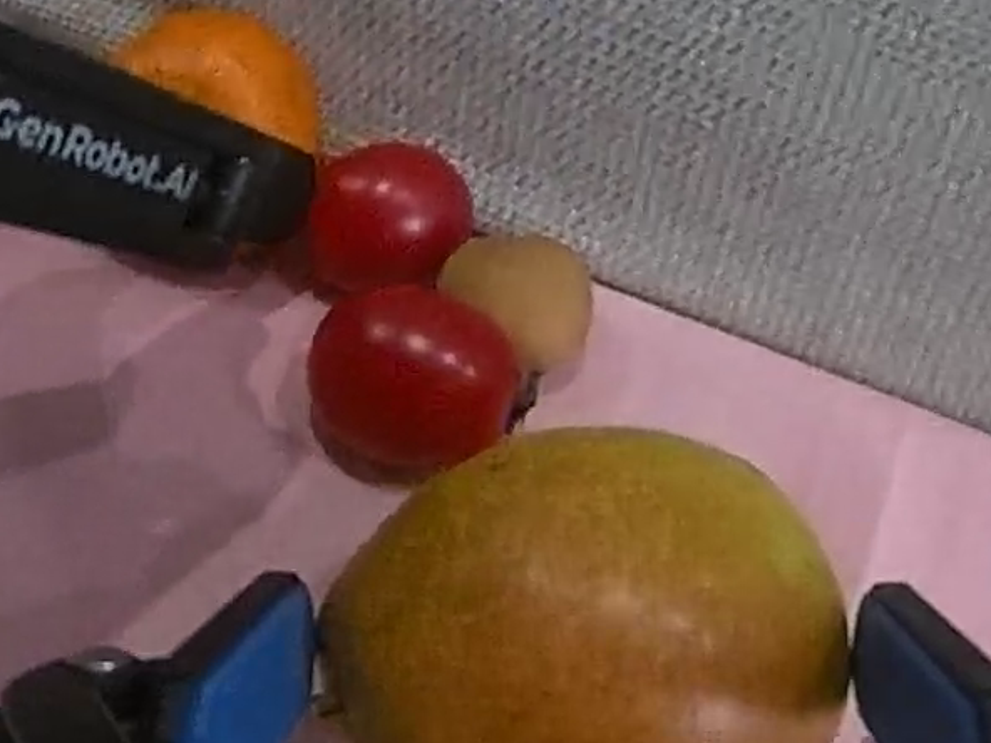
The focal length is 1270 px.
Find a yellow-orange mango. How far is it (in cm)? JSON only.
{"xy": [588, 640], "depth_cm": 12.2}
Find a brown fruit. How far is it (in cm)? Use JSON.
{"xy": [524, 286], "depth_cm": 22.5}
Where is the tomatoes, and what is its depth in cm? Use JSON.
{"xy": [392, 210], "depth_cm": 23.2}
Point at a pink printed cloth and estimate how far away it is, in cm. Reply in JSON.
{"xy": [20, 390], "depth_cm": 21.7}
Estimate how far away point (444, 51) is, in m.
0.24
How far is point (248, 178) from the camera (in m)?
0.16
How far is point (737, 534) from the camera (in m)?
0.13
